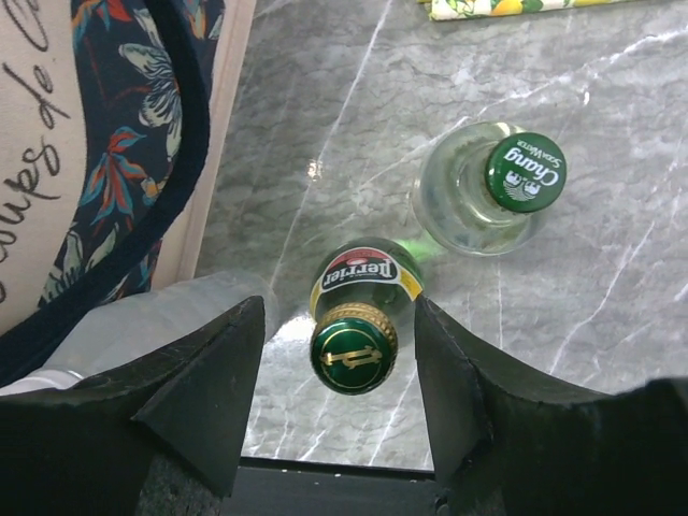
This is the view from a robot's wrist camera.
I need to know which of point (219, 303) and point (314, 19) is farther from the camera.
Answer: point (314, 19)
Say the depth of point (605, 72). Report lengths in meters. Leave out the unit.
Answer: 0.291
Does the camera see point (518, 357) from a shorter distance than point (381, 282)? Answer yes or no.
Answer: No.
How far from the camera would you say point (71, 129) is in meters? Leave out the unit.
Answer: 0.161
Point (160, 318) is how far from the camera in meters? Leave out the unit.
Answer: 0.178
How distant is point (605, 72) from point (518, 357) in meters? Leave out the unit.
Answer: 0.210
